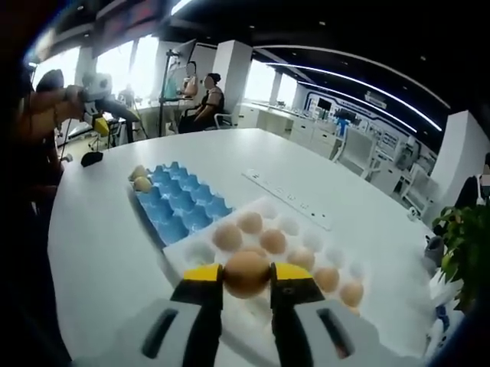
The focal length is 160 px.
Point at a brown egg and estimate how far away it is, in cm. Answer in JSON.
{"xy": [272, 240], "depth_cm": 23.0}
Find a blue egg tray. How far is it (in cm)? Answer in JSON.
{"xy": [176, 218], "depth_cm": 23.9}
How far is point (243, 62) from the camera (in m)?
3.412
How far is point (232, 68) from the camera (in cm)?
332.6
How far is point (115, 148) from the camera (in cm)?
47.7
